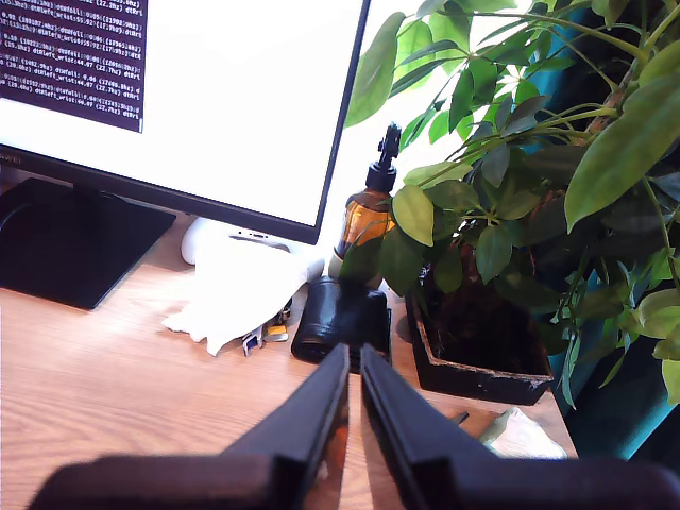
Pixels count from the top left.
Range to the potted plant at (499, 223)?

The camera is 36.9 cm from the potted plant at (499, 223).

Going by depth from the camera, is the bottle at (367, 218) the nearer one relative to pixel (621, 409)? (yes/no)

yes

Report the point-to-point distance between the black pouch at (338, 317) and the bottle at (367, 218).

That's roughly 10.9 cm.

